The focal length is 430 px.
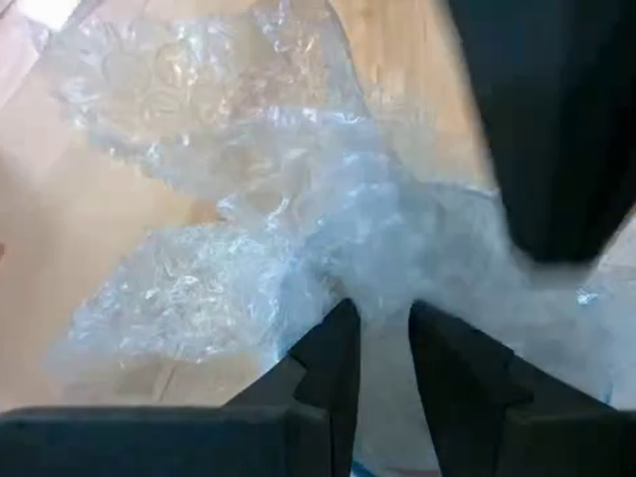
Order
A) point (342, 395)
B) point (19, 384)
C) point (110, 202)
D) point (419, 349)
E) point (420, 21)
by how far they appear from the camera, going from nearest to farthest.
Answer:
point (342, 395) → point (419, 349) → point (19, 384) → point (110, 202) → point (420, 21)

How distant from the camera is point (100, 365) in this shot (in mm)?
194

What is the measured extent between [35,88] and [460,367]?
1.022 ft

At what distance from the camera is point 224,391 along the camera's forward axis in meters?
0.19

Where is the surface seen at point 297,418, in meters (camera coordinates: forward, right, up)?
(0.036, -0.002, -0.015)

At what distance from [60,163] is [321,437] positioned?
0.26 meters

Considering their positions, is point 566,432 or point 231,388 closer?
point 566,432

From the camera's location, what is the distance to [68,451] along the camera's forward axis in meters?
0.04

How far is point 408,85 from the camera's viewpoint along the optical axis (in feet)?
0.99

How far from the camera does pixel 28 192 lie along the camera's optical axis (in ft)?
0.78

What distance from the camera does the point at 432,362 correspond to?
0.08 meters

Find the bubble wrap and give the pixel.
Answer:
[251,227]

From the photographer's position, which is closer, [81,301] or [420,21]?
[81,301]

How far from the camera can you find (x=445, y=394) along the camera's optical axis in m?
0.08

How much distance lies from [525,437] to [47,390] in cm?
20.0

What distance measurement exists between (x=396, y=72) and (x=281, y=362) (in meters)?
0.28

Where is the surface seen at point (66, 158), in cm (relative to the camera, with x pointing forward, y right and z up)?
(25.1, -14.2, 4.5)

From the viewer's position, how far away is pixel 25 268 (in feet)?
0.71
